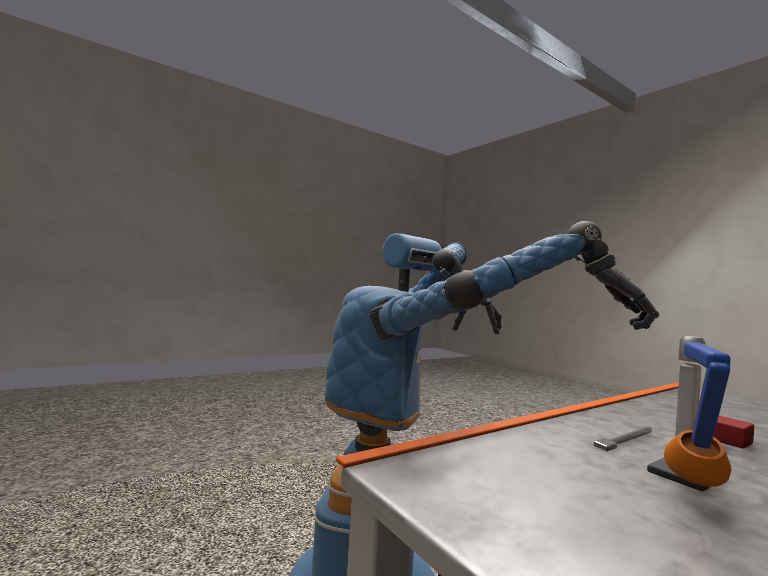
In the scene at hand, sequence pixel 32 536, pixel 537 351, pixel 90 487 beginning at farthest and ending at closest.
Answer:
pixel 537 351 → pixel 90 487 → pixel 32 536

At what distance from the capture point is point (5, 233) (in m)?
4.666

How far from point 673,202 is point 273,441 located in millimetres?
5407

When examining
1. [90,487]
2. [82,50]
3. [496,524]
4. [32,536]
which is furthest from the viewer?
[82,50]

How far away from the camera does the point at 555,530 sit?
0.693 metres

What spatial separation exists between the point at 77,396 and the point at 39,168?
282.3 centimetres

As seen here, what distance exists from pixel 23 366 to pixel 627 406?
20.005 ft

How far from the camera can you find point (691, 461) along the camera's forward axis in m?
0.809

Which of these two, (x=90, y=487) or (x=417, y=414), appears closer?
(x=417, y=414)

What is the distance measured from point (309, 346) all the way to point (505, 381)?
3.189 metres

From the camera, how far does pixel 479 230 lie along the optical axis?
304.93 inches

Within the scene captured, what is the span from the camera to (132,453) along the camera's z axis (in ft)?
9.111

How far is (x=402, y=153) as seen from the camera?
7863 mm

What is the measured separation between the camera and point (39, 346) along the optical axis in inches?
192.18

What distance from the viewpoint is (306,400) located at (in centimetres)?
424.7

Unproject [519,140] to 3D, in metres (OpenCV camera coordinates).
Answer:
(2.341, -2.548, 7.102)

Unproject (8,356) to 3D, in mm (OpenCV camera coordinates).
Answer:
(-4317, 788, 4726)

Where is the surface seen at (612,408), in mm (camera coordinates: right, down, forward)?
(827, 436, 1488)

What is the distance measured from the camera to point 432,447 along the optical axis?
3.345ft

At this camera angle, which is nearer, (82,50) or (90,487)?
(90,487)

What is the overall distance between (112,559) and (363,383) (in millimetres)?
1472

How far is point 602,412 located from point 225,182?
5871 millimetres

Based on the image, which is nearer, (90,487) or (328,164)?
(90,487)
